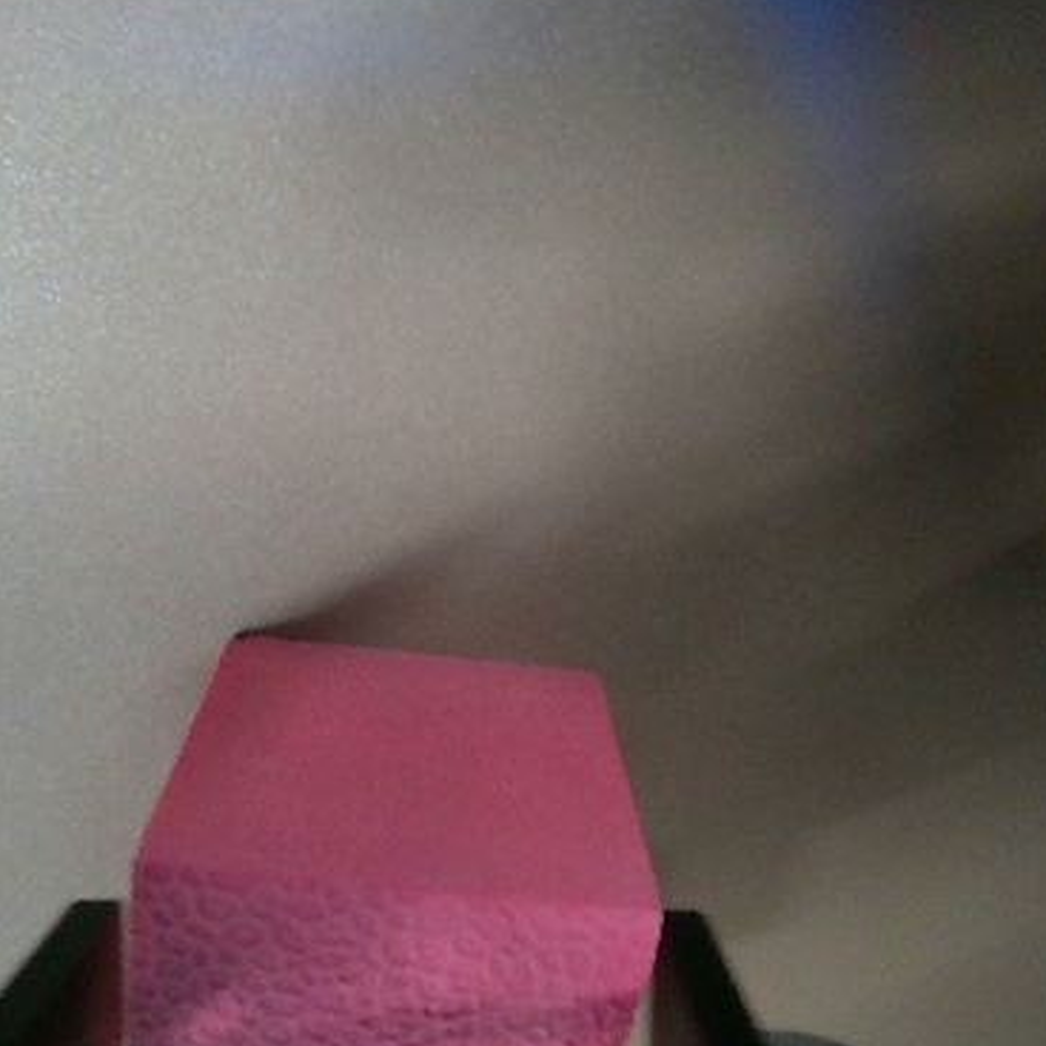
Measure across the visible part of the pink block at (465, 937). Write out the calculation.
Actual size ≈ 5.8 cm
Edges: (135, 937), (656, 937)
Size in pixels = 656 - 135 = 521 px
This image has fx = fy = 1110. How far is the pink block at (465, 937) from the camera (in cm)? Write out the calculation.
Depth = focal length × actual size / size in pixels = 1110 × 5.8 / 521 = 12.4 cm
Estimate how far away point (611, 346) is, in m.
0.159
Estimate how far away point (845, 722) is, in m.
0.181
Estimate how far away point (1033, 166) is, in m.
0.151
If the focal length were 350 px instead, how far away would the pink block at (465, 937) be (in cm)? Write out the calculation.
Depth = focal length × actual size / size in pixels = 350 × 5.8 / 521 = 3.9 cm
